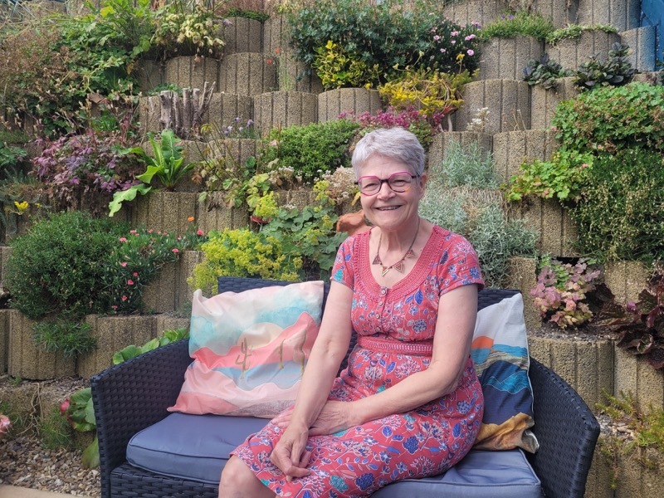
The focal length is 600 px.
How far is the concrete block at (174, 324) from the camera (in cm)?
382.0
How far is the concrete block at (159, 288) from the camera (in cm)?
412.5
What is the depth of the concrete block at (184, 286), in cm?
415.6
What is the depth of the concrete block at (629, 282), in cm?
346.5
